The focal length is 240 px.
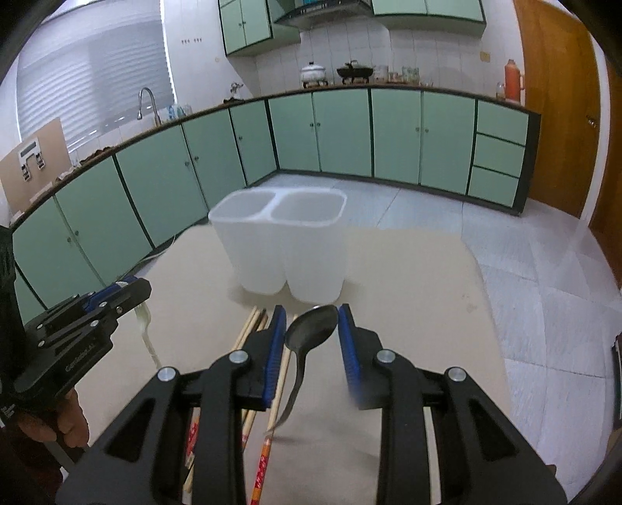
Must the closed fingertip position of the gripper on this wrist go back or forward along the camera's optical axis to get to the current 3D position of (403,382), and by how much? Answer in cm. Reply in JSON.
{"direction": "back", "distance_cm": 7.1}

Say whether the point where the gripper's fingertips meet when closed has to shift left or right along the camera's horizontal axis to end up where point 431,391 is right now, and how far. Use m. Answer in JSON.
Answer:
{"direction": "right", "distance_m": 0.035}

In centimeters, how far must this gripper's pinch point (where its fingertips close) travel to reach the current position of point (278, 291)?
19.6

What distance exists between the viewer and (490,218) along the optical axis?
49.12 inches

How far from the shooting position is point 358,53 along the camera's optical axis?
5.034ft

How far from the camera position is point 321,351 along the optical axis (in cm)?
24.2

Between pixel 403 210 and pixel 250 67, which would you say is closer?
pixel 403 210

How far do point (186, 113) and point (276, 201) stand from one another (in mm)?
2073

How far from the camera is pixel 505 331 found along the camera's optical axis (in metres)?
0.672

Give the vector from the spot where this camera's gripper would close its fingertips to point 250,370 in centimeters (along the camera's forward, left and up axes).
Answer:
(-6.0, 2.1, -0.1)

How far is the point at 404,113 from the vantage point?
129.8 cm

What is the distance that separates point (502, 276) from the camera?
0.885 metres

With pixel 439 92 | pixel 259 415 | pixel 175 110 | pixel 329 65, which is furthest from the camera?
pixel 329 65

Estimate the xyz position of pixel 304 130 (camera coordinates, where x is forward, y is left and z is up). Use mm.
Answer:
(1785, 65, 1025)

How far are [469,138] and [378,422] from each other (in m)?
1.628

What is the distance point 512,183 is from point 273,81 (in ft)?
8.149

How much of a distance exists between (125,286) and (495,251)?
1.432 m

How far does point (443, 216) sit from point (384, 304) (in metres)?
1.307

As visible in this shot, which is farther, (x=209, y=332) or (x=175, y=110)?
(x=175, y=110)

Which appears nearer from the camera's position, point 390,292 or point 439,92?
point 390,292

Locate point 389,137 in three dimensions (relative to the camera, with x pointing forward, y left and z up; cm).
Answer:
(146.8, -53.8, 82.1)

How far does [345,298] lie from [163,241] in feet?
4.920

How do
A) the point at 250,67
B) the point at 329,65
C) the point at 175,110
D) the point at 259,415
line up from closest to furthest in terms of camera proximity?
the point at 259,415 → the point at 175,110 → the point at 329,65 → the point at 250,67

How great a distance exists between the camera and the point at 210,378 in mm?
60

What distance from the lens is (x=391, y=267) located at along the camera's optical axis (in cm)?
32.8

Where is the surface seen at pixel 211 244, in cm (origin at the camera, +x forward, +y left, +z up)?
(42.9, 19.3, 1.8)

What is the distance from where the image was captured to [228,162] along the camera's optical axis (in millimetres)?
1645
